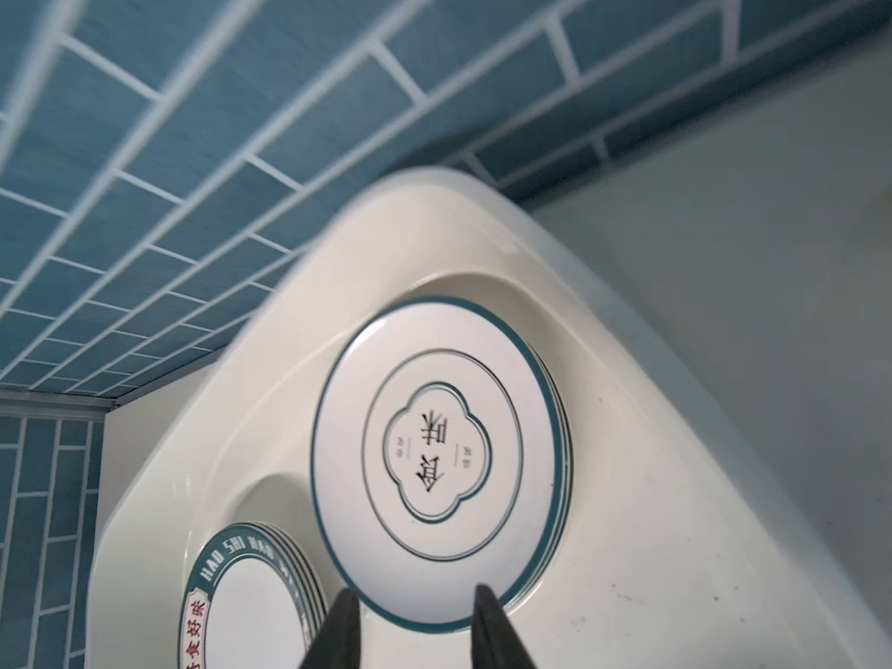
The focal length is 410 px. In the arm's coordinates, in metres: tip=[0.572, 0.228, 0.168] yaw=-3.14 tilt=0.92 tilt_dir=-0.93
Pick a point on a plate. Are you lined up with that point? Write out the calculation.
Plate: at (441, 474)
Spot straight below the gripper: (582, 534)
Error right in the image ≈ -0.080 m
Error up in the image ≈ 0.028 m
Image right, in the arm's axes = (cos(yaw), sin(yaw)) = (cos(-3.14), sin(-3.14)) = (-1.000, -0.002)
Image up, in the arm's axes = (-sin(yaw), cos(yaw)) = (0.002, -1.000)
Move = error right * image right + error up * image up = -0.080 * (-1.000, -0.002) + 0.028 * (0.002, -1.000) = (0.080, -0.028) m
New position = tip + move = (0.572, 0.228) + (0.080, -0.028) = (0.652, 0.200) m
Length of the move = sqrt(0.080^2 + (-0.028)^2) = 0.085 m
Lined up (within 0.02 m)? 0.085 >= 0.02, so no
